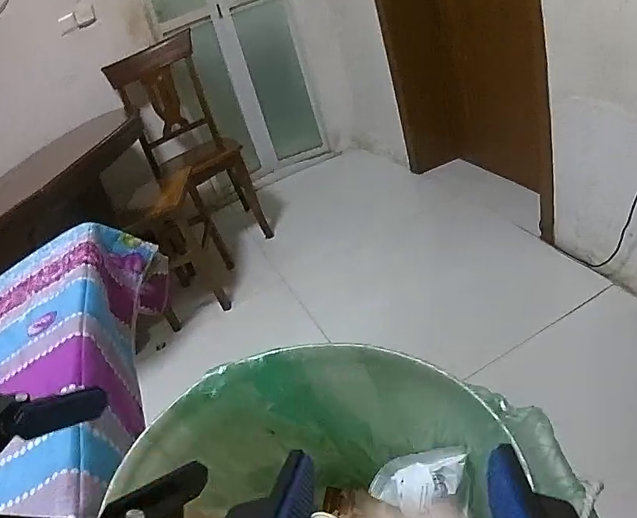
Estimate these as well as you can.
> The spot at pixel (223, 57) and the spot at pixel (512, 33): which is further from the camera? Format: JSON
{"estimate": "spot at pixel (223, 57)"}
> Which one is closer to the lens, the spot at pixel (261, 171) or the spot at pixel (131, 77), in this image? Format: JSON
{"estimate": "spot at pixel (131, 77)"}
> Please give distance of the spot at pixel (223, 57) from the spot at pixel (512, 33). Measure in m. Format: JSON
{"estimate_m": 1.35}
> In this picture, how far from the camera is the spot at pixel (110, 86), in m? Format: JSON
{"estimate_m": 1.96}
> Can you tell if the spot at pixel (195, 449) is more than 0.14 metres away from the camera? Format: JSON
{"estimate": true}
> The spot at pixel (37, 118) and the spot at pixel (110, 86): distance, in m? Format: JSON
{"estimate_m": 0.37}
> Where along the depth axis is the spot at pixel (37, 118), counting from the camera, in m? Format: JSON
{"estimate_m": 1.87}
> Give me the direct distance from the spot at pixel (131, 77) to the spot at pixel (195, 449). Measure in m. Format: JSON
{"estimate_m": 1.94}
